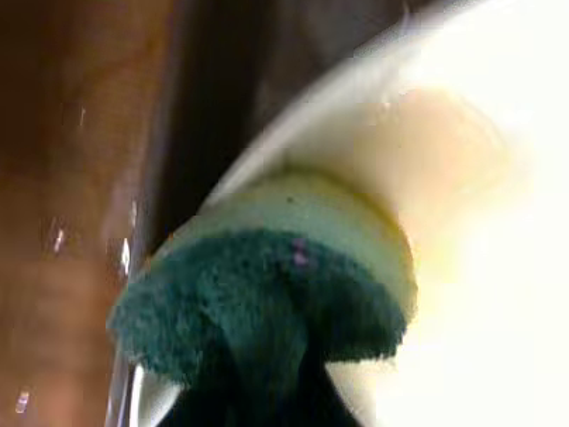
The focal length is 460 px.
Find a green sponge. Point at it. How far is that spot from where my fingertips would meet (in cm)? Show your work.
Where the fingertips would meet: pixel (260, 339), depth ~ 9.5 cm
Green sponge: pixel (273, 283), depth ~ 7.5 cm
Forward = object depth - fingertip depth = 7.5 - 9.5 = -2.0 cm
Right of the fingertips ~ 0.2 cm
Down from the fingertips ~ -1.6 cm
Total distance = sqrt(forward**2 + right**2 + down**2) = sqrt((-2.0)**2 + 0.2**2 + (-1.6)**2) = 2.6 cm
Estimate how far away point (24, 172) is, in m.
0.103
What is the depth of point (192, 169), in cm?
9.7
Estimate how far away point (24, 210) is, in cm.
10.6
